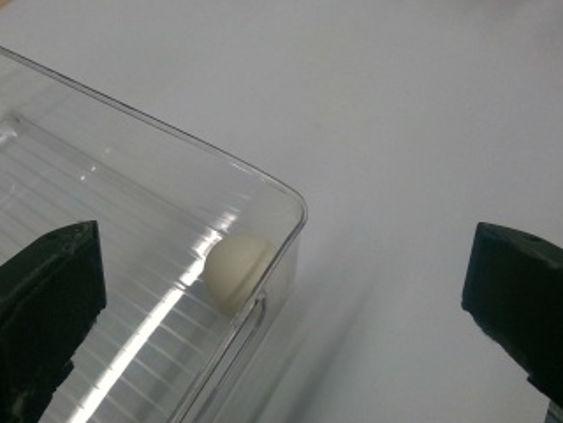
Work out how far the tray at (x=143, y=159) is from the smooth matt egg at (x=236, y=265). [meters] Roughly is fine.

0.12 m

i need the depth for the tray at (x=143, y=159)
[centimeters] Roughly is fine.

26 cm

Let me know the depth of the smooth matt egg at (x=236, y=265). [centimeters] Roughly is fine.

18 cm

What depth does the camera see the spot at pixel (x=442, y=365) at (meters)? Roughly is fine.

0.20 m

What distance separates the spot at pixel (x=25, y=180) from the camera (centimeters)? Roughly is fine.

25 cm

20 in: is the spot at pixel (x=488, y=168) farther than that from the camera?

No

